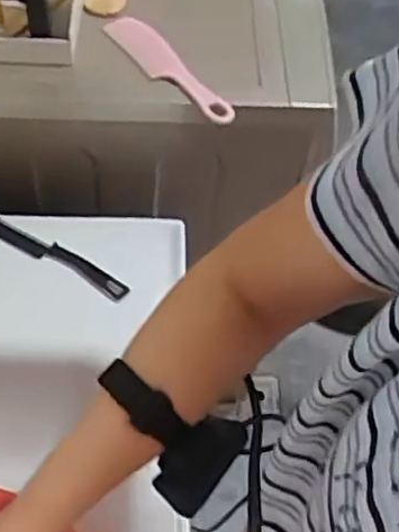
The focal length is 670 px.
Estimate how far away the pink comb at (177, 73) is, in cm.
76.5
